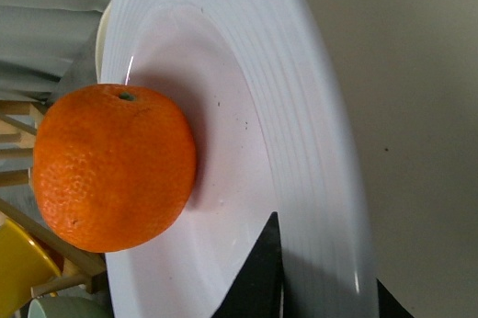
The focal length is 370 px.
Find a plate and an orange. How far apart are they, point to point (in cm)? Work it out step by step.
Plate: pixel (264, 98), depth: about 8.0 cm
Orange: pixel (114, 167), depth: about 13.4 cm
Difference across the image: about 5.7 cm
Depth difference = 13.4 - 8.0 = 5.4 cm
Straight-line distance = sqrt(difference across the image^2 + depth difference^2) = sqrt(5.7^2 + 5.4^2) = 7.9 cm
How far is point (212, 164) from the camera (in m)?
0.16
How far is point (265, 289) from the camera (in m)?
0.07
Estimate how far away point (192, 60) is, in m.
0.16
